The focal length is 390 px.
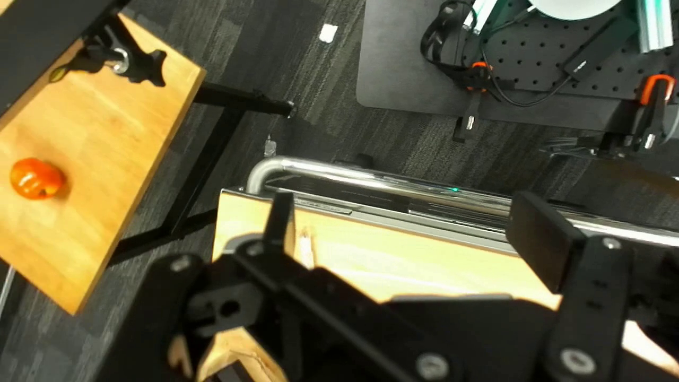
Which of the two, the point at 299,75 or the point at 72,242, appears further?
the point at 299,75

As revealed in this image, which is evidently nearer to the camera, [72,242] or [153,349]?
[153,349]

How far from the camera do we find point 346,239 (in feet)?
1.744

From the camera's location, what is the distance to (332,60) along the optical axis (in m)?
1.401

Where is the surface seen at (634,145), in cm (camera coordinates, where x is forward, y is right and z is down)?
(46.9, 35.3, -5.1)

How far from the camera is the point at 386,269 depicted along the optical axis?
0.521 metres

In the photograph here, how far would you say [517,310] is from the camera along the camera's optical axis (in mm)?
93

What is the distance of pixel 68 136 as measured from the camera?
2.618 feet

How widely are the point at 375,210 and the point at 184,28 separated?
1.365 m

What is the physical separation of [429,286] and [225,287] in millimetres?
444

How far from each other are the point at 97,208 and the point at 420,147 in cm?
98.5

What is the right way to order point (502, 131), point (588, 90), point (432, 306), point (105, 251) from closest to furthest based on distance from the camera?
point (432, 306) < point (588, 90) < point (105, 251) < point (502, 131)

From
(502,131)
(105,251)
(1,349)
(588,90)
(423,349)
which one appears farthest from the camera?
(1,349)

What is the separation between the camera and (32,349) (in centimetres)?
192.8

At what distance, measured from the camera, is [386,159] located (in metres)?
1.405

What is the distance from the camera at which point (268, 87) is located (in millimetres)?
1474

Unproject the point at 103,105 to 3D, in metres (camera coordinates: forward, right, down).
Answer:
(0.774, -0.478, -0.164)

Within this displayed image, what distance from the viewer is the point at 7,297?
1847 mm

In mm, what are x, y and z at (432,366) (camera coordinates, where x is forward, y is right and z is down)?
(71, 16, 33)

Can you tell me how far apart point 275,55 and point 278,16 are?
14.0 centimetres

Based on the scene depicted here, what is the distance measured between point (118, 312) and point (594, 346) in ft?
6.806

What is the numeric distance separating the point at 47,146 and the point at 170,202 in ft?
2.775

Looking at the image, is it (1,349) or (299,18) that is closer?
(299,18)
